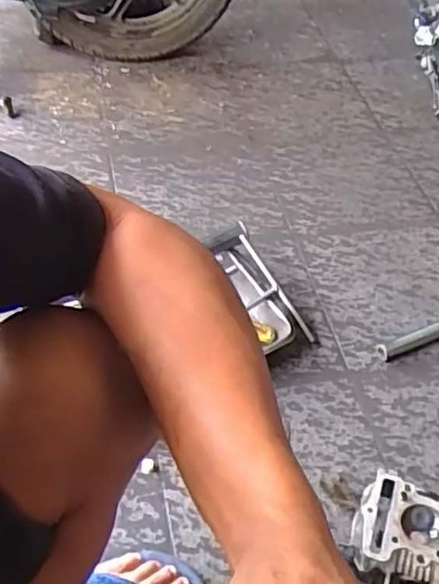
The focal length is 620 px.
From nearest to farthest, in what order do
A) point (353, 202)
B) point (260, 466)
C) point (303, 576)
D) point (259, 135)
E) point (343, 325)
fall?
point (303, 576)
point (260, 466)
point (343, 325)
point (353, 202)
point (259, 135)

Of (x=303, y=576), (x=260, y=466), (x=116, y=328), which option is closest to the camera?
(x=303, y=576)

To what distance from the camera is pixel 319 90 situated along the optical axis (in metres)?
1.440

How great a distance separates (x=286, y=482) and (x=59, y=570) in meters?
0.228

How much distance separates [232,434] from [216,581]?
0.487m

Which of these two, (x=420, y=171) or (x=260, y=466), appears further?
(x=420, y=171)

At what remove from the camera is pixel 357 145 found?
1.289 m

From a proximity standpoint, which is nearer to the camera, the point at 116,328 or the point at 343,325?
the point at 116,328

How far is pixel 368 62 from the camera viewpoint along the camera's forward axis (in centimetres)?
153.5

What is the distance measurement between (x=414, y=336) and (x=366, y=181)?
1.252 ft

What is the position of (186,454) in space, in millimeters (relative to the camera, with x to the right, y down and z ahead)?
(-16, 81, 311)

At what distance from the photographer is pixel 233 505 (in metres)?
0.280

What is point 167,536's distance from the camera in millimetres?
745

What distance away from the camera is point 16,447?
346mm

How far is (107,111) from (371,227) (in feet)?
1.931

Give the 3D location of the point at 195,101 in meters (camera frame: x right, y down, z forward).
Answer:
(-0.049, -0.410, 1.350)

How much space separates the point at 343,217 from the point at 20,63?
801mm

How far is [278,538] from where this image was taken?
9.96 inches

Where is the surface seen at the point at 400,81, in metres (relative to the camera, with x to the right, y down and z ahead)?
(0.430, -0.498, 1.467)

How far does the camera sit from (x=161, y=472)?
2.614ft

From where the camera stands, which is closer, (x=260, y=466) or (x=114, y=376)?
(x=260, y=466)

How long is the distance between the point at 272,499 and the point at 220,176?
3.213 feet

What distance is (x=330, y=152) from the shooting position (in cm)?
126.7
